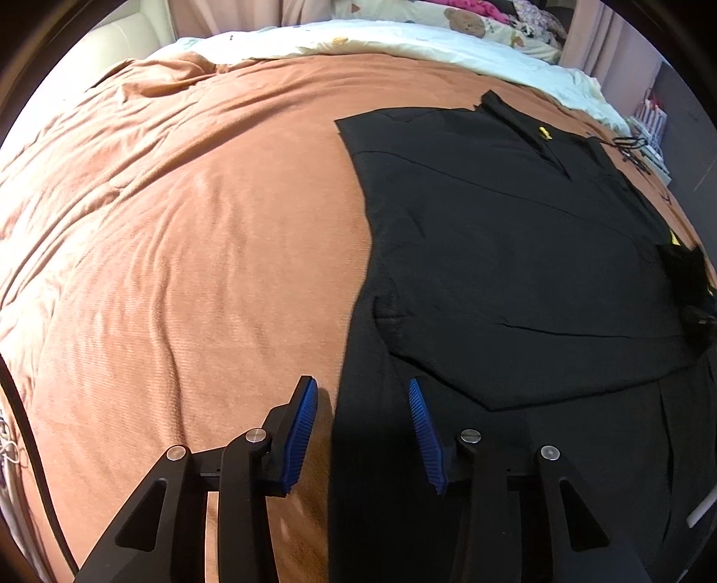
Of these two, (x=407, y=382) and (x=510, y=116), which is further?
(x=510, y=116)

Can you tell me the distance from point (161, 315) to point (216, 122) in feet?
0.88

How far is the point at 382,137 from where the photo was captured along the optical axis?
0.672 ft

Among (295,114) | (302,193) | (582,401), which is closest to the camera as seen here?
(582,401)

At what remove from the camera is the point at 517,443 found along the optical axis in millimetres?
107

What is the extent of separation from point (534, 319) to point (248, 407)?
161 millimetres

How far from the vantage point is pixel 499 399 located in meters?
0.12

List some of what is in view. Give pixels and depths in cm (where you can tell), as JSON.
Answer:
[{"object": "orange-brown bedspread", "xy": [179, 250], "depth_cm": 16.0}, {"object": "white quilt", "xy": [403, 40]}]

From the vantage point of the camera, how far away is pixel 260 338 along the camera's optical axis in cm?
13.6

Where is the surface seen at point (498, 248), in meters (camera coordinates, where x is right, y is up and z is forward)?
(0.088, 0.038, 0.157)

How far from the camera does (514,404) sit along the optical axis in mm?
114

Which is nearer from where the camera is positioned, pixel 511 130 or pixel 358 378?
pixel 358 378

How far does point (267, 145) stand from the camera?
219 millimetres

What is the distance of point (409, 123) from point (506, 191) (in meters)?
0.12

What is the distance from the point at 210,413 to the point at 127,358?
72mm

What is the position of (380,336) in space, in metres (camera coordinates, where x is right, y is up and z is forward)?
(0.010, -0.014, 0.132)

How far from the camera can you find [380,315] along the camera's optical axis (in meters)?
0.14

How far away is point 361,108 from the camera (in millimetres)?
258
